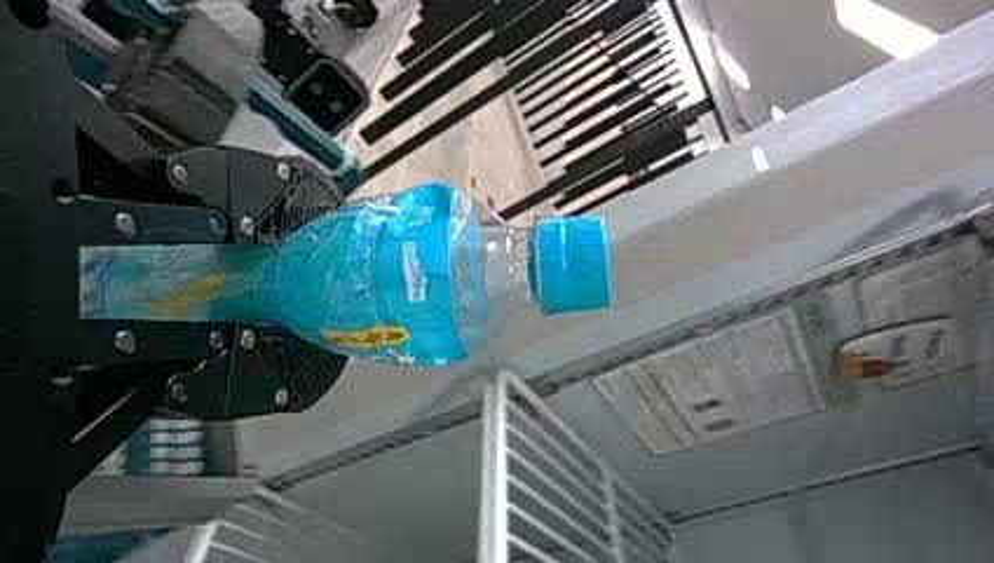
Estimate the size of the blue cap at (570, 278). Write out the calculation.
Physical size ~ 2.1 cm
Opposite edges: (567, 219), (573, 311)
Size in pixels = sqrt((573 - 567)**2 + (311 - 219)**2) = 92 px
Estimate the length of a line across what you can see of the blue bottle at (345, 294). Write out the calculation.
Physical size ~ 3.5 cm
Opposite edges: (345, 207), (345, 353)
Size in pixels = 353 - 207 = 146 px
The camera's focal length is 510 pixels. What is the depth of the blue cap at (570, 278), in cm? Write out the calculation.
Distance = focal length * physical size / size in pixels = 510 * 2.1 / 92 = 11.6 cm
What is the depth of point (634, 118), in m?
3.512
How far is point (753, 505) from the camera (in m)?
0.502
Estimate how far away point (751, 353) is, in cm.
34.8
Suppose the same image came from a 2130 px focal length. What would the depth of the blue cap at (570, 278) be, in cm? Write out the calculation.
Distance = focal length * physical size / size in pixels = 2130 * 2.1 / 92 = 48.6 cm
